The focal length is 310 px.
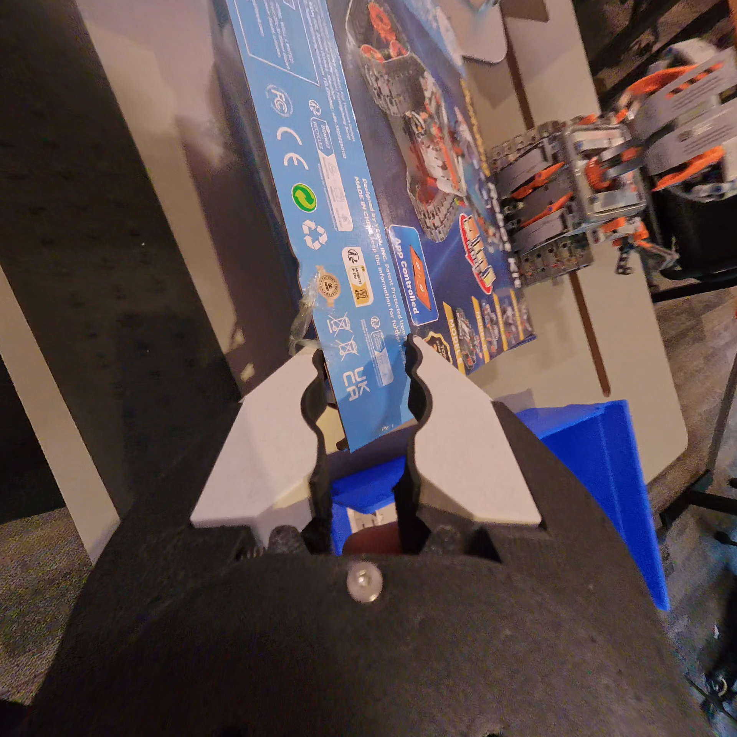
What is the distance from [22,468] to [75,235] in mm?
220

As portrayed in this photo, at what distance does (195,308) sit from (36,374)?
111 millimetres

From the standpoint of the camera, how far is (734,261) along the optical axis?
3.258 feet

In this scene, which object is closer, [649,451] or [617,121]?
[617,121]

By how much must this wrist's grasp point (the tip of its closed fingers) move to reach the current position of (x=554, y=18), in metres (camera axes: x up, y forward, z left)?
(0.496, 0.299, -0.270)

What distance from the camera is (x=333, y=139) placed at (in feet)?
0.469

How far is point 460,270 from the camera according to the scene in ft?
0.702

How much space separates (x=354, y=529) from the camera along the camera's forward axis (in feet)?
0.915

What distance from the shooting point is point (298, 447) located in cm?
7.8

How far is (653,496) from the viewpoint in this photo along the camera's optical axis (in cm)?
171.5

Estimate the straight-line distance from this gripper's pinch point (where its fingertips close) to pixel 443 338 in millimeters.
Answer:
56

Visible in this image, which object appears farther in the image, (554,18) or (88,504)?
(554,18)

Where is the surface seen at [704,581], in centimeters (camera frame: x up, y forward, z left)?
(-128.2, 185.9, -202.0)

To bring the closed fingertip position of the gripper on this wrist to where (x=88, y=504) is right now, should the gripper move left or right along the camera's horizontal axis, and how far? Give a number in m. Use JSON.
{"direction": "left", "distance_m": 0.199}

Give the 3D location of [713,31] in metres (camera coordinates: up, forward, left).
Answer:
(2.414, 2.216, -2.469)

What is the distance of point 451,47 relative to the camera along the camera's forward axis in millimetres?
256

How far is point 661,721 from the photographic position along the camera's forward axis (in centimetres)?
3.8

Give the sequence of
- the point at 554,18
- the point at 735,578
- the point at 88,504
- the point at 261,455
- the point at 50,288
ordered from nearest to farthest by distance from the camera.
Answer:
1. the point at 261,455
2. the point at 50,288
3. the point at 88,504
4. the point at 554,18
5. the point at 735,578

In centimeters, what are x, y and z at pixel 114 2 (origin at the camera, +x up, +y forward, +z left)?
(29.1, 24.5, 20.1)

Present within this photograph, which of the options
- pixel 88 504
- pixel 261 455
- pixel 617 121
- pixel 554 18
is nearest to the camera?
pixel 261 455

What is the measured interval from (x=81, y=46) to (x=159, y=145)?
0.069 meters

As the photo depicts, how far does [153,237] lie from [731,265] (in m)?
1.566

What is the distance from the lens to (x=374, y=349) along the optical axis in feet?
0.465

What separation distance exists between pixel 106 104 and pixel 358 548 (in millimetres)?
342

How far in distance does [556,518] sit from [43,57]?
0.384 metres

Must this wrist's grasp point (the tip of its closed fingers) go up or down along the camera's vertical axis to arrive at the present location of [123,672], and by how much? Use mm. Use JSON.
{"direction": "down", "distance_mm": 54}

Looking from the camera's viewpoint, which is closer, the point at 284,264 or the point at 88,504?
the point at 284,264
